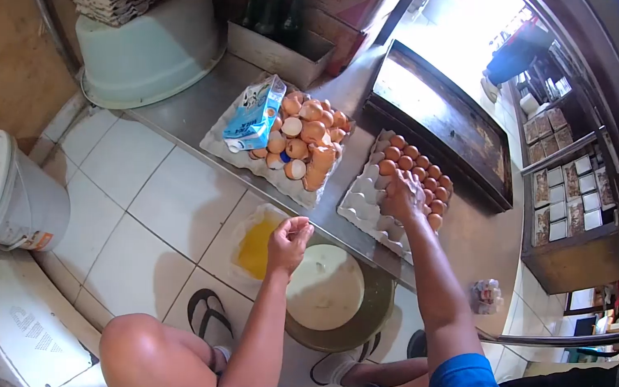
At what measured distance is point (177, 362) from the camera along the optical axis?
23.8 cm

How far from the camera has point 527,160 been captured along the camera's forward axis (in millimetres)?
1488

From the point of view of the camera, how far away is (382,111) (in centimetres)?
72.4

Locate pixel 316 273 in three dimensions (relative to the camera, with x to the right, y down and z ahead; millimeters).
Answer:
(22, 243, 744)

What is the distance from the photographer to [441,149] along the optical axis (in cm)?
75.2

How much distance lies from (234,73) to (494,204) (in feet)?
3.428

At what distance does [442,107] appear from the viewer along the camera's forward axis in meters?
0.870

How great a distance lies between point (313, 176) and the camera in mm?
548

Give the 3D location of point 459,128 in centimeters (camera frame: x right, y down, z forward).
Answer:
(60.3, -27.0, 86.1)

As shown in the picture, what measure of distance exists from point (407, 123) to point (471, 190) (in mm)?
337

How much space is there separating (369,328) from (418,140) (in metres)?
0.583

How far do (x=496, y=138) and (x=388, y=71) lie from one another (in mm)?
641

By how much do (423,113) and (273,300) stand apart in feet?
2.578

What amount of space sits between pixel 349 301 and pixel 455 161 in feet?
1.899

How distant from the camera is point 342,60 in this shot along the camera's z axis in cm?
68.4

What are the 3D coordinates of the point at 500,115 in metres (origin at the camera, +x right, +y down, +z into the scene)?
(1.612, -0.693, 1.606)

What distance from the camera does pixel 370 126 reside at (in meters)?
0.776

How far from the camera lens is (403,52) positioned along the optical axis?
92.2cm
